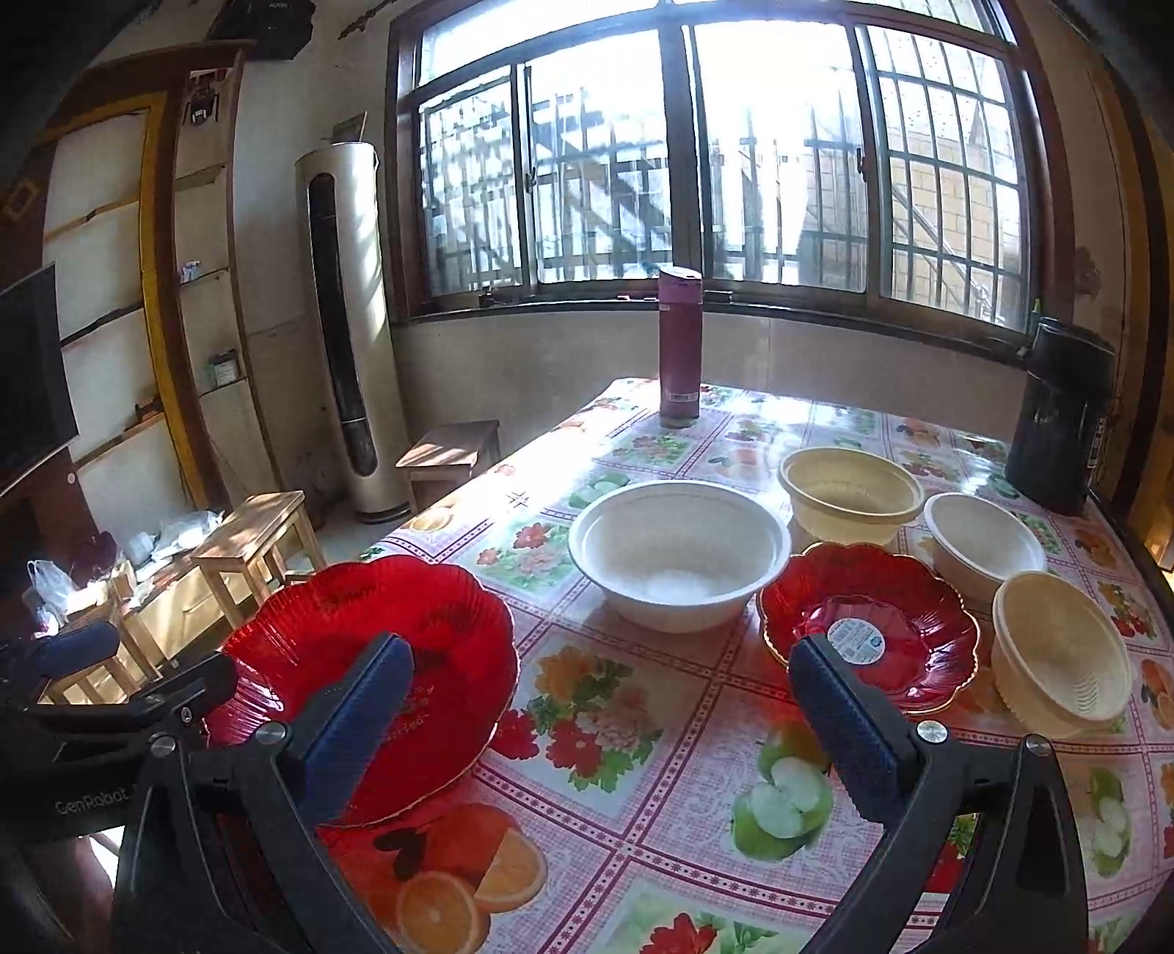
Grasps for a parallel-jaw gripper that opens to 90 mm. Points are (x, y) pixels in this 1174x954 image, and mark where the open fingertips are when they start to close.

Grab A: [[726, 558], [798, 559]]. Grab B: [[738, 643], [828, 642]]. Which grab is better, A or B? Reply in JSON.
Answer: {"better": "A", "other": "finger_hits_object"}

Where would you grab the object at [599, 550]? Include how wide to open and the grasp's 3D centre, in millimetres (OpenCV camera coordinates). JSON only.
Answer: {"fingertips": [[706, 672], [715, 591]], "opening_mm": 73, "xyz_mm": [68, 75, 262]}

